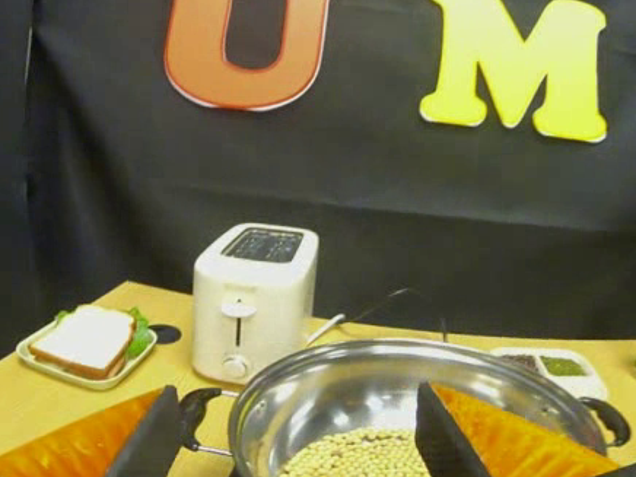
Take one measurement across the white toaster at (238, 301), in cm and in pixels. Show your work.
True span ≈ 12.6 cm
Edges: (192, 298), (312, 308)
Apparent span = √((312 - 192)² + (308 - 298)²) = 120 px
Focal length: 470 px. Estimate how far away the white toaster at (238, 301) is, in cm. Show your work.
Distance = focal length × true span / apparent span = 470 × 12.6 / 120 = 49.4 cm
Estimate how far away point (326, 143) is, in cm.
74.0
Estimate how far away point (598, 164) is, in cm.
68.3
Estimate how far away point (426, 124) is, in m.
0.726
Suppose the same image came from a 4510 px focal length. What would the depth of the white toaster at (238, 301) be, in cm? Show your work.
Distance = focal length × true span / apparent span = 4510 × 12.6 / 120 = 473.6 cm
